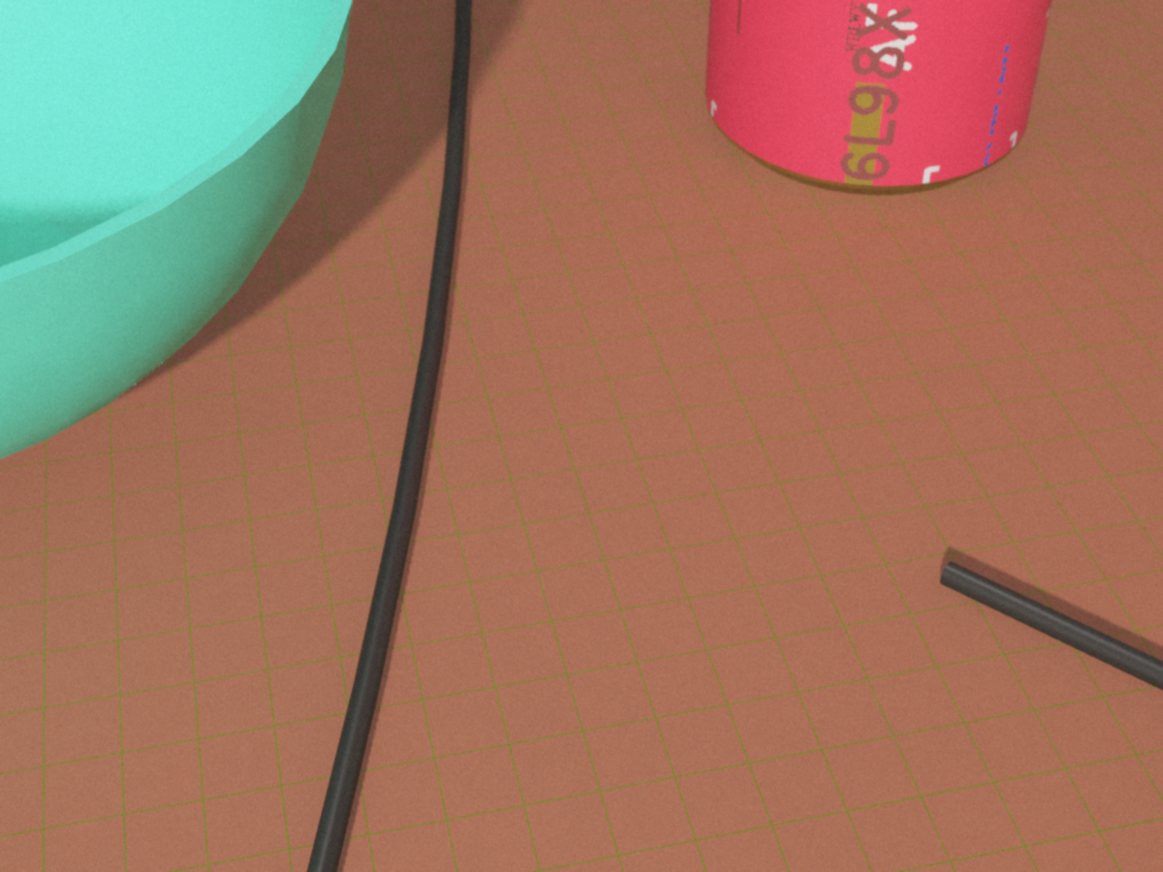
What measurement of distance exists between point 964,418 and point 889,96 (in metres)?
0.07

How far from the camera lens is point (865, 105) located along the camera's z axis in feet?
1.05

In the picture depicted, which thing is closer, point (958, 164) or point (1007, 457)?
point (1007, 457)

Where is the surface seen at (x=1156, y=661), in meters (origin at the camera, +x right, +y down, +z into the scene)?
(0.081, 0.032, 0.244)

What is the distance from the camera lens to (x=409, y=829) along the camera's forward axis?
0.23 meters

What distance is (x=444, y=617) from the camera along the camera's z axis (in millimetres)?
255

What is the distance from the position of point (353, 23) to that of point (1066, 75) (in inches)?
6.20

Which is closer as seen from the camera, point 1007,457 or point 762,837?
point 762,837

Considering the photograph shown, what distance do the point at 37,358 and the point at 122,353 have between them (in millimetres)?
16

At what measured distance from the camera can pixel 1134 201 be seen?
0.34 m

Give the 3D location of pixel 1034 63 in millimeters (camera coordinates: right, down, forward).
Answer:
(87, -72, 331)

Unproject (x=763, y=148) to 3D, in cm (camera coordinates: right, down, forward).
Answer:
(3.5, -5.6, 33.6)

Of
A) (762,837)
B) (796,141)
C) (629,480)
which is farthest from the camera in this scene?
(796,141)

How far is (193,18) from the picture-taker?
0.32 metres

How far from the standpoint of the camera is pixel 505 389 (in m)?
0.29

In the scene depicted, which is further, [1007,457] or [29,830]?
[1007,457]

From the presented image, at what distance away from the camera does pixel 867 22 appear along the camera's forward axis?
30.8 cm

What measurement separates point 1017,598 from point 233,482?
0.404ft

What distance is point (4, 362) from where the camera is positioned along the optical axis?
0.22m

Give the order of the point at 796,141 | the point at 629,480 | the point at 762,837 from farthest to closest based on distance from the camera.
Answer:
the point at 796,141 → the point at 629,480 → the point at 762,837

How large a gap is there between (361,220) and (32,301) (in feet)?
0.39

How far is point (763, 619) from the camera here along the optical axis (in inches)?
10.03

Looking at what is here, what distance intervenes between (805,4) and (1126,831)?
158 mm
